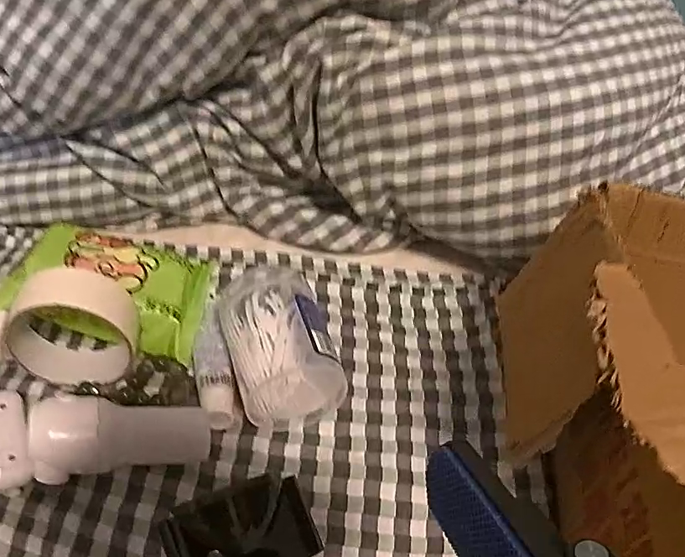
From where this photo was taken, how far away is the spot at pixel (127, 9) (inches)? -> Close to 11.6 inches.
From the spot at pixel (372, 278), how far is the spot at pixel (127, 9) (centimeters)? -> About 26.8 centimeters.
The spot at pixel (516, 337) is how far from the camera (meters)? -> It's roughly 0.295 meters from the lens.
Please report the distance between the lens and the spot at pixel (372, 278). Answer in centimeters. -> Depth: 40.6 centimeters.
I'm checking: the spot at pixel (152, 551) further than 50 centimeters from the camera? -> no
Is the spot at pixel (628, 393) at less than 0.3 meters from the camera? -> yes
